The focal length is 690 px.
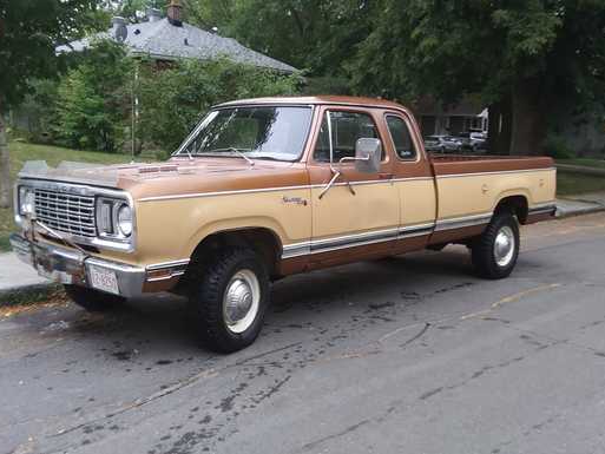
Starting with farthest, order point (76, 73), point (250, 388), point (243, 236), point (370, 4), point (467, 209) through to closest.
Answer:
1. point (370, 4)
2. point (76, 73)
3. point (467, 209)
4. point (243, 236)
5. point (250, 388)

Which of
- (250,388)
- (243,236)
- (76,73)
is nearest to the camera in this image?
(250,388)

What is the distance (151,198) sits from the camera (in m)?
4.64

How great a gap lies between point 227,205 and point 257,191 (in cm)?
34

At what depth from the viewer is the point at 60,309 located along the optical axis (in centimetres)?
648

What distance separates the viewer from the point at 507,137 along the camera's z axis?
2672 centimetres

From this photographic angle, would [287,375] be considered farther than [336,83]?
No

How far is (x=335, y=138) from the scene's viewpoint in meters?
6.28

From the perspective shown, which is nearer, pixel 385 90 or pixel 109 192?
pixel 109 192

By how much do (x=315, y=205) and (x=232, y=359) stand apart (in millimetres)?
1475

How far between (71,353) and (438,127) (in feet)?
176

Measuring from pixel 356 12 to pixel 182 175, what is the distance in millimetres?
24457

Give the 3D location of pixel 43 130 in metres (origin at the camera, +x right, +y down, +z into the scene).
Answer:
(-8.17, -3.04, 21.60)

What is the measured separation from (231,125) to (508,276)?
3947 mm

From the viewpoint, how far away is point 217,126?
675cm

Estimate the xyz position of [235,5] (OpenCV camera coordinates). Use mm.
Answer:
(-4199, -13846, 43108)

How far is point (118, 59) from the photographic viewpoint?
10536 mm

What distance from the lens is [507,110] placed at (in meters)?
26.4

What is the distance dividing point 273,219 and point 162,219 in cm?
107

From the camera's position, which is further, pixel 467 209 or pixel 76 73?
pixel 76 73

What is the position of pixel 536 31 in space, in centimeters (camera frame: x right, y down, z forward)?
(501, -420, 1494)

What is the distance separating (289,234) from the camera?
5636 millimetres

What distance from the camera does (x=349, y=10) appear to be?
26.9 meters
